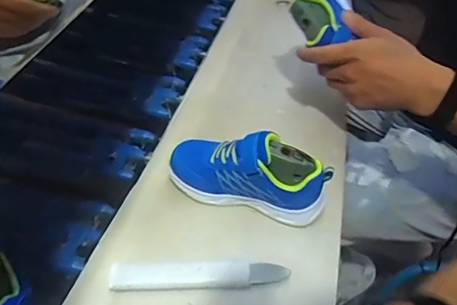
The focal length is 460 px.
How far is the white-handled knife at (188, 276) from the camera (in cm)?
44.3
